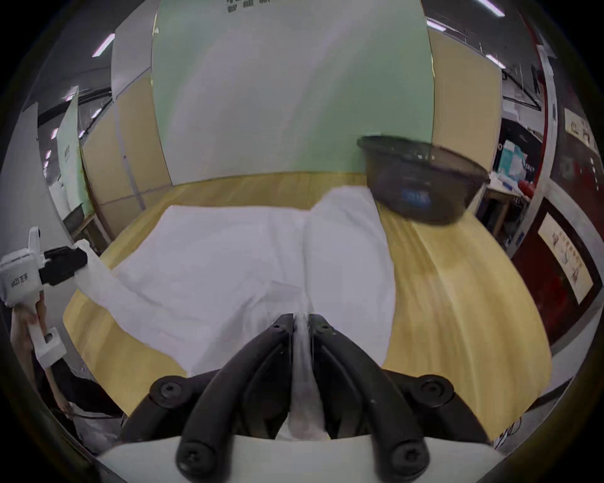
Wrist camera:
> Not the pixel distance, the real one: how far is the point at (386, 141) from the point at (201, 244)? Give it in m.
Around 0.599 m, point to point.
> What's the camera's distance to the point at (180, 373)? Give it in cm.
The depth is 15.2 cm.
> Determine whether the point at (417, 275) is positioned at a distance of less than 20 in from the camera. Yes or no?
Yes
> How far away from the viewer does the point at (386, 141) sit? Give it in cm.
Roughly 47.5 cm from the viewpoint.
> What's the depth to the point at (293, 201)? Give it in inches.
Looks like 18.3 in.
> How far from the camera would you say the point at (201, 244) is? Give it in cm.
Around 33.7 cm.
